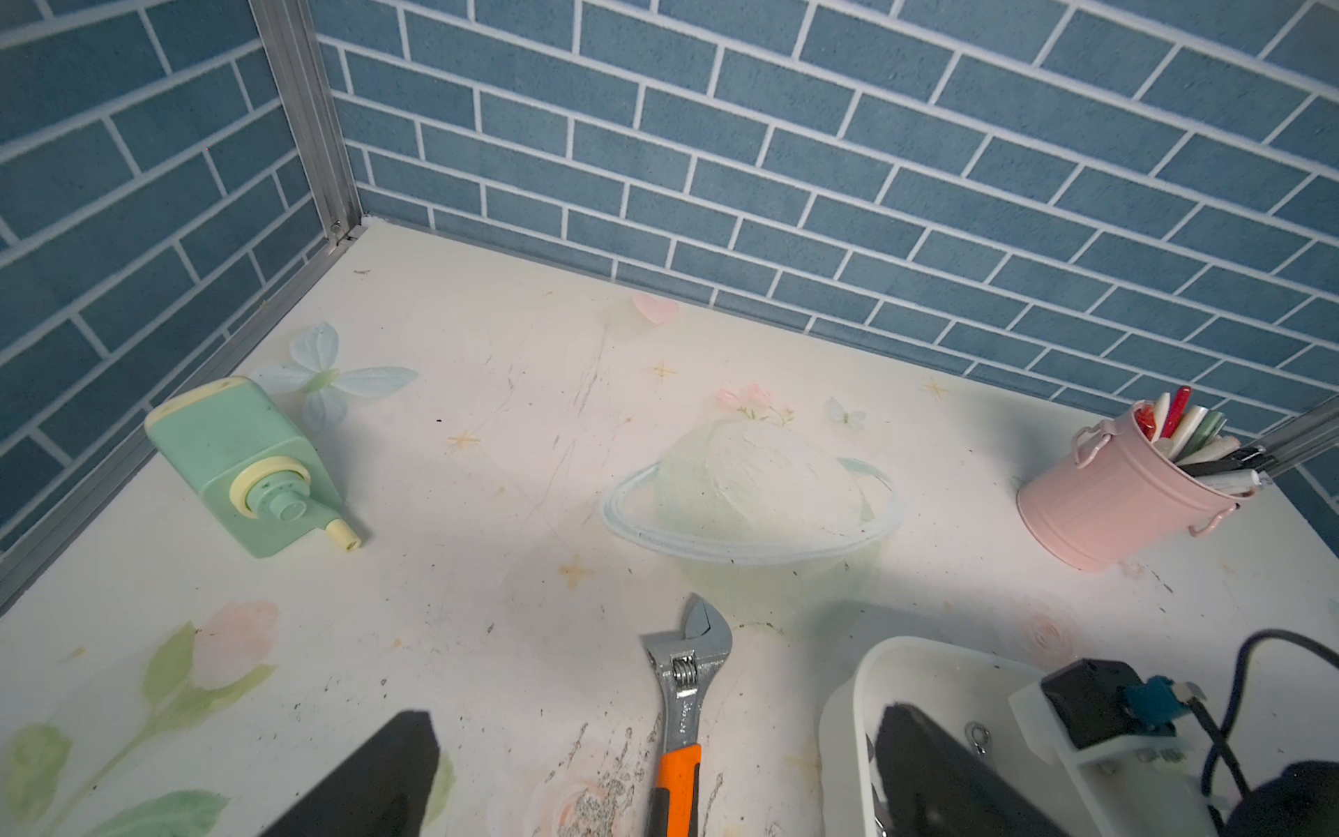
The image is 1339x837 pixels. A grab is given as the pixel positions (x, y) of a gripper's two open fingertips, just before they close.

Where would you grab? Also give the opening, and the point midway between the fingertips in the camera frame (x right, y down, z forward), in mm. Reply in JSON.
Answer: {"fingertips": [[184, 522], [328, 441]], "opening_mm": 74, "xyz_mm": [-222, 17, 265]}

